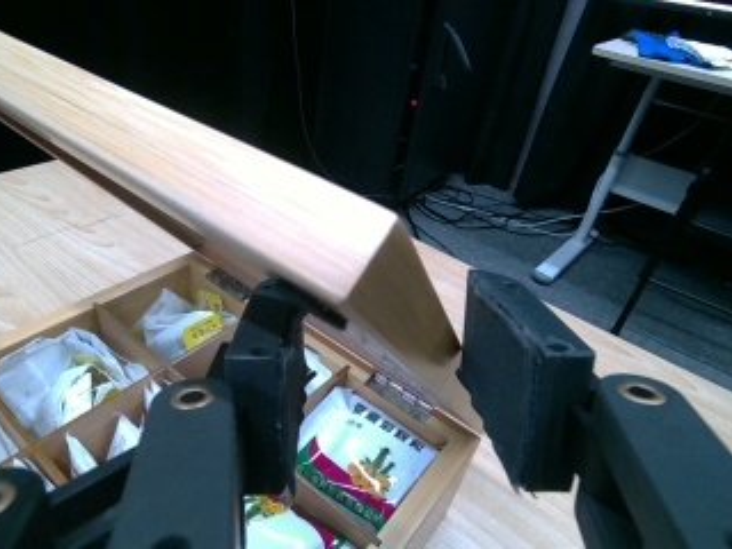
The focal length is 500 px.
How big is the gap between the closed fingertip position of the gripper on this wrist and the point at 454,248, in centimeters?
185.1

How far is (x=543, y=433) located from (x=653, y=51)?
1.706 metres

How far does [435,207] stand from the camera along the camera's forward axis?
2.189 meters

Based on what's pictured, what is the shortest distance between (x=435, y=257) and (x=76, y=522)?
0.489 metres

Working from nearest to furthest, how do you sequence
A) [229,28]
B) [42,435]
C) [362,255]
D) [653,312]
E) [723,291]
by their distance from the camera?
[362,255]
[42,435]
[229,28]
[653,312]
[723,291]

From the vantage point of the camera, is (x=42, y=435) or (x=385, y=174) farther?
(x=385, y=174)

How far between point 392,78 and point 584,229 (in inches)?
37.95

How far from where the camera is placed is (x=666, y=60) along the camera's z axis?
1.430m

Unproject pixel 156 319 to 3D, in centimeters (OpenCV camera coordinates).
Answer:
(-13.4, 2.8, 31.1)

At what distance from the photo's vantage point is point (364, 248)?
0.221ft

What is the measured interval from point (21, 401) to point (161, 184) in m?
0.238

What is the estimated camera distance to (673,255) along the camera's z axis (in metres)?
2.118

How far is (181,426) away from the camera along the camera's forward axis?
62 mm

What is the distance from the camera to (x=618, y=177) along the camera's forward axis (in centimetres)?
184.9

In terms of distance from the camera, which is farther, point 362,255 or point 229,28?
point 229,28

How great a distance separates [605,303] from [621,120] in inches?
31.64

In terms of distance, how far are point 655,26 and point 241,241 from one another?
2224mm

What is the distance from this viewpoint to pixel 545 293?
1.750 metres

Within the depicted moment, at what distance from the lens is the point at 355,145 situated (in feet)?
5.937

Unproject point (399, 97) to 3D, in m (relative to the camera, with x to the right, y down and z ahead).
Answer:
(0.109, -0.592, 1.665)

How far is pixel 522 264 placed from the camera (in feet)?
6.248

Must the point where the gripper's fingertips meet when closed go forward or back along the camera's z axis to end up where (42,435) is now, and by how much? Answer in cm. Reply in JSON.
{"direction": "forward", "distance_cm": 12.2}

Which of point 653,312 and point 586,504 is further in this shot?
point 653,312

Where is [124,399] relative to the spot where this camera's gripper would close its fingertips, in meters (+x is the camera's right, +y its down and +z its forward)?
(-0.124, 0.056, 0.129)

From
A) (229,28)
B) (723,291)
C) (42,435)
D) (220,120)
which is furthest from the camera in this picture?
(723,291)

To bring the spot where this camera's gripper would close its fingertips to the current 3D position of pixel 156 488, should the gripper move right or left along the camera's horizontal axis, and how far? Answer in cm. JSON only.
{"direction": "left", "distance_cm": 2.6}

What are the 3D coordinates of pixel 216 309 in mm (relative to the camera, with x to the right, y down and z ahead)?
(-99, 23, 323)
